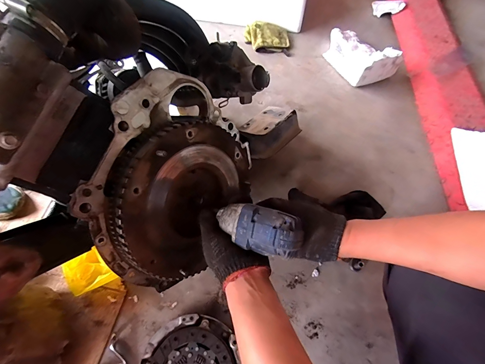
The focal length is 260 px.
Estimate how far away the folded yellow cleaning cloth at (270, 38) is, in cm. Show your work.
Opposite edges: (243, 34), (290, 41)
Real size ≈ 20.7 cm
Size in the image = √((290 - 243)² + (41 - 34)²) = 48 px
Depth = focal length × real size / size in the image = 260 × 20.7 / 48 = 112.1 cm
